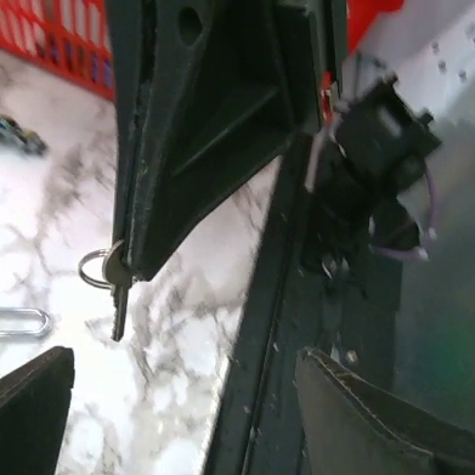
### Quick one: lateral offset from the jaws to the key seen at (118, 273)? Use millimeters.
For the key seen at (118, 273): 24 millimeters to the left.

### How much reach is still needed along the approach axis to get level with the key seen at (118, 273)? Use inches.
1.3 inches more.

